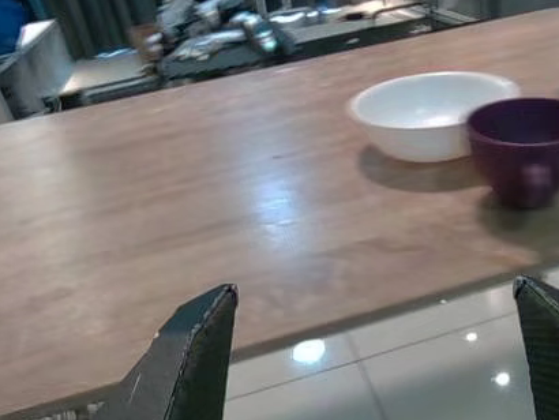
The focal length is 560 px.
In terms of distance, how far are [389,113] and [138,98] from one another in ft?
1.503

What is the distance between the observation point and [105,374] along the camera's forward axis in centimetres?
36.1

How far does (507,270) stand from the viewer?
0.372 meters

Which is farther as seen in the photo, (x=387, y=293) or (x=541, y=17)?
(x=541, y=17)

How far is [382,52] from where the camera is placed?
0.885 metres

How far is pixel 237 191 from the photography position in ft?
1.797

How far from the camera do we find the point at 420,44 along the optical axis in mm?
896

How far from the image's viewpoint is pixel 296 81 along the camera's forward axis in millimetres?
842

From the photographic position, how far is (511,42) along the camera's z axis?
2.708 ft

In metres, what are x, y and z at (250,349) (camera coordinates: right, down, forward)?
(-0.018, 0.089, 0.358)

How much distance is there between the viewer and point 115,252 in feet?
1.604

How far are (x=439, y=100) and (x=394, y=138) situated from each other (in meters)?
0.108

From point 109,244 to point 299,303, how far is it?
0.671 feet

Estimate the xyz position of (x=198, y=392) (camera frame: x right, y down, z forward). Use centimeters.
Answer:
(-1.2, 2.6, 8.1)

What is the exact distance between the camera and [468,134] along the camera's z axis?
0.431 metres

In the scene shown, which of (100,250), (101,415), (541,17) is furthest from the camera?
(541,17)

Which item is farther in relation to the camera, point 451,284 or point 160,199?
point 160,199

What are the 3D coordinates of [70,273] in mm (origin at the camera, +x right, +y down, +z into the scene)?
(-171, 52, 474)

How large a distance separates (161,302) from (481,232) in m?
0.243

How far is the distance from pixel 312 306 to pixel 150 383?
30.5 centimetres

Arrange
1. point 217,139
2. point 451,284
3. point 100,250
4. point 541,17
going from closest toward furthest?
point 451,284 → point 100,250 → point 217,139 → point 541,17

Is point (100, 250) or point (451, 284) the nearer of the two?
point (451, 284)

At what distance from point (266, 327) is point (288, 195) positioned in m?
0.177
